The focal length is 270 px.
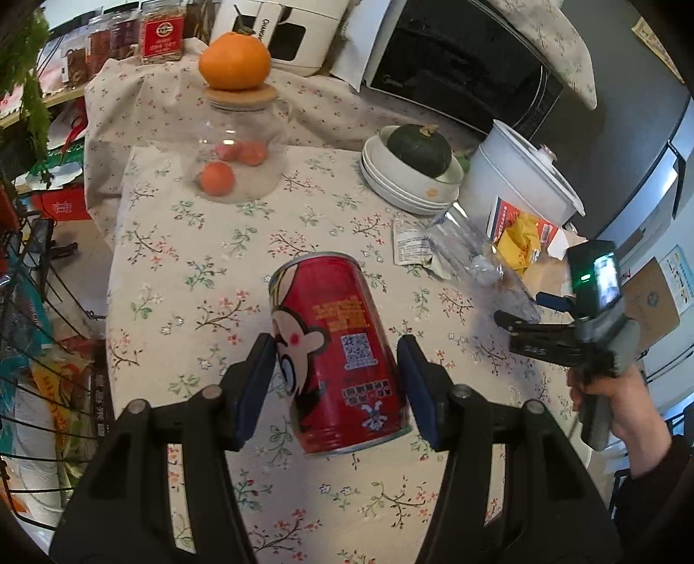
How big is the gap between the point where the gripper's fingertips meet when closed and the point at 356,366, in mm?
36

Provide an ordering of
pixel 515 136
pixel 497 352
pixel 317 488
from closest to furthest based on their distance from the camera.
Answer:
pixel 317 488 → pixel 497 352 → pixel 515 136

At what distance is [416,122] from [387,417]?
534 millimetres

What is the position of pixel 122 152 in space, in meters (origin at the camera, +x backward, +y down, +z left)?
(-0.346, -0.230, 0.408)

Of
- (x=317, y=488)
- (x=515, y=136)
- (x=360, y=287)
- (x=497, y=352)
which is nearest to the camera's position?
(x=360, y=287)

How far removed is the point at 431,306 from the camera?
0.995ft

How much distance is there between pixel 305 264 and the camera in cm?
11.6

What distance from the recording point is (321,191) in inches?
14.12

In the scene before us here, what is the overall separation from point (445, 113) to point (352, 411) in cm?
53.4

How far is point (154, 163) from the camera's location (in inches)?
11.35

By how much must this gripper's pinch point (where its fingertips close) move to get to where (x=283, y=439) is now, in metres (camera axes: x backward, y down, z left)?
(-0.047, 0.096, 0.041)

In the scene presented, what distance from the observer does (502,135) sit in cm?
32.6

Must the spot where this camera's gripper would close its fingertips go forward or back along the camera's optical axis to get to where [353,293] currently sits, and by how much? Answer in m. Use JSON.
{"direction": "back", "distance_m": 0.018}

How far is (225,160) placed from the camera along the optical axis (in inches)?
11.39

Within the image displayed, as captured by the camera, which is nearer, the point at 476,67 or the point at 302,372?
the point at 302,372

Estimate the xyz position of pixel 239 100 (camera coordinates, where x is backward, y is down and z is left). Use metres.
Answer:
(-0.217, -0.176, 0.099)

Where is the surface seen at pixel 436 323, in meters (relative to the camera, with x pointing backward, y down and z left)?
(-0.290, 0.058, -0.116)

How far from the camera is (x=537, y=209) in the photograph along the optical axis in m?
0.326

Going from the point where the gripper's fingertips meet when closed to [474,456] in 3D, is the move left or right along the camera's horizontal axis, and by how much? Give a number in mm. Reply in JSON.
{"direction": "right", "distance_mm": 35}

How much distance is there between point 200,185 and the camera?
28.3cm

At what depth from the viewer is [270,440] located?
6.85 inches

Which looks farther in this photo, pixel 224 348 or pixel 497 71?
pixel 497 71

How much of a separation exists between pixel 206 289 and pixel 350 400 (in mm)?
190

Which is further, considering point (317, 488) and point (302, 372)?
point (317, 488)

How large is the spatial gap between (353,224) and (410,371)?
267 millimetres

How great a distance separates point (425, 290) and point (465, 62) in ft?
1.367

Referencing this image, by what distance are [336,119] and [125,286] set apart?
42.8 cm
